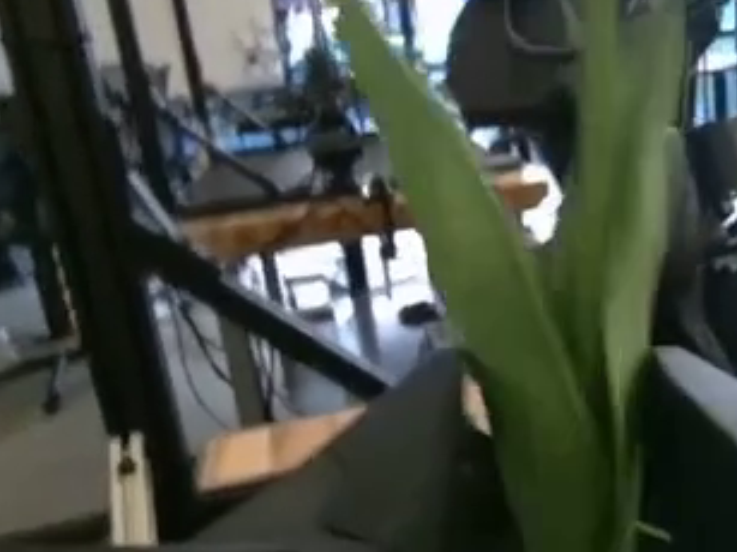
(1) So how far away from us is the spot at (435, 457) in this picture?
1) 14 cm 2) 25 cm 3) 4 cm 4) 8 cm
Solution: 4
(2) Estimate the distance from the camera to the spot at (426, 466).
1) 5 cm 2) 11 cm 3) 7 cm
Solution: 3
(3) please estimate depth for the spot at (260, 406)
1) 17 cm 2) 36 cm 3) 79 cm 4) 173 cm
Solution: 4
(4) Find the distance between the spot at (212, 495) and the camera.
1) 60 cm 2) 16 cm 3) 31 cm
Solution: 1
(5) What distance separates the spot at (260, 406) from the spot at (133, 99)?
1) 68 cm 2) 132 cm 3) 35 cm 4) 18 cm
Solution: 1
